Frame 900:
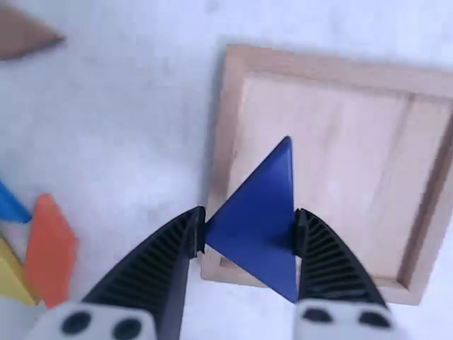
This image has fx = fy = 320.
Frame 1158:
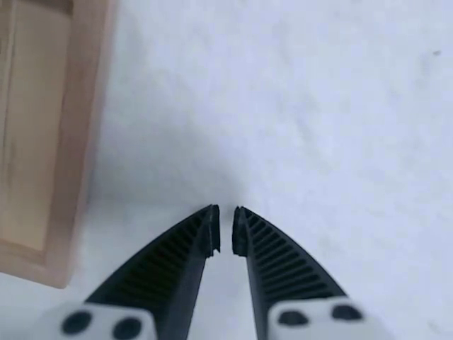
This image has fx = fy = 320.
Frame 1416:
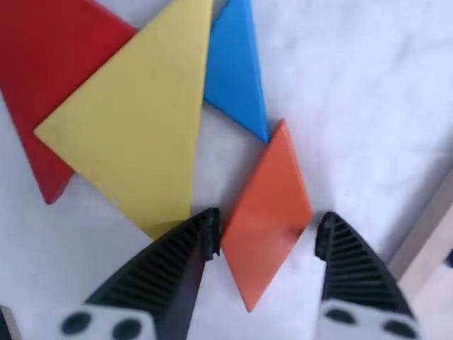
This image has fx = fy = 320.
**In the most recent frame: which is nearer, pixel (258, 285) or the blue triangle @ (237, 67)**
Looking at pixel (258, 285) and the blue triangle @ (237, 67), what sits nearer the lens is the blue triangle @ (237, 67).

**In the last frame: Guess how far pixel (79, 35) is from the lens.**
The estimated depth of pixel (79, 35) from the camera is 93 millimeters.

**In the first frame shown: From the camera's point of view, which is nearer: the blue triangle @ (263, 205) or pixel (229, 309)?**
Between the blue triangle @ (263, 205) and pixel (229, 309), the one that comes first in depth is the blue triangle @ (263, 205).

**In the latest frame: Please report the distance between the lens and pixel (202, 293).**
In camera coordinates, pixel (202, 293) has a depth of 132 millimeters.

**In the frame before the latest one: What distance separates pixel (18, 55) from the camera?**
Seen from the camera, pixel (18, 55) lies at a depth of 114 millimeters.

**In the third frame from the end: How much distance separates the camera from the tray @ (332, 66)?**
The camera sees the tray @ (332, 66) at a depth of 145 millimeters.

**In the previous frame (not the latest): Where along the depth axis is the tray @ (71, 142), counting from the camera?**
In camera coordinates, the tray @ (71, 142) has a depth of 121 millimeters.

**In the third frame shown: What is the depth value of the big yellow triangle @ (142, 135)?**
The distance between the lens and the big yellow triangle @ (142, 135) is 99 millimeters.

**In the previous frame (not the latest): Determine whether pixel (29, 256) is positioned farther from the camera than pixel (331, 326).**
Yes

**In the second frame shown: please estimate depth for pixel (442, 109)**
From the lens, pixel (442, 109) is about 115 millimeters away.

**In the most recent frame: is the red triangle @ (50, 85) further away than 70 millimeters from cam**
Yes

